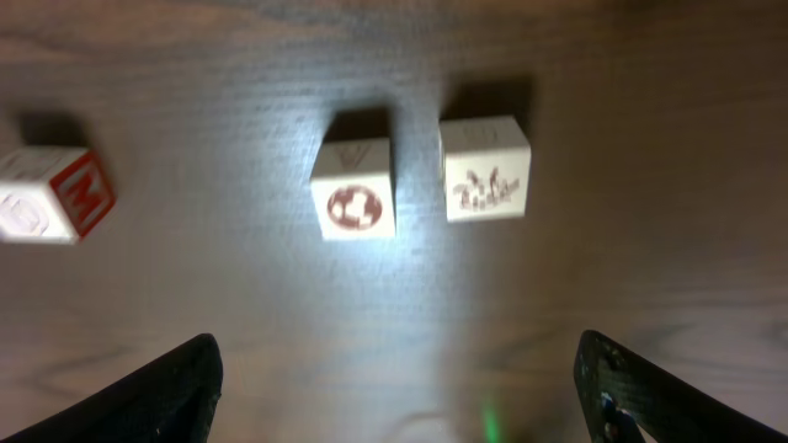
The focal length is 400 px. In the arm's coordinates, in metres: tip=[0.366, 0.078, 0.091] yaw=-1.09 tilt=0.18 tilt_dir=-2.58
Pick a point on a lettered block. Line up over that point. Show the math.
Lettered block: pixel (351, 172)
Going straight down, the gripper lands at: (388, 203)
Offset right in the picture ~ -0.013 m
Offset up in the picture ~ 0.011 m
Picture right, in the arm's axes = (cos(yaw), sin(yaw)) = (cos(-1.09), sin(-1.09)) = (0.462, -0.887)
Picture up, in the arm's axes = (-sin(yaw), cos(yaw)) = (0.887, 0.462)
Move = offset right * picture right + offset up * picture up = -0.013 * (0.462, -0.887) + 0.011 * (0.887, 0.462) = (0.004, 0.017) m
Goal = tip + move = (0.366, 0.078) + (0.004, 0.017) = (0.370, 0.095) m
Length of the move = sqrt(0.004**2 + 0.017**2) = 0.017 m
Already lined up (within 0.02 m)? 0.017 < 0.02, so yes
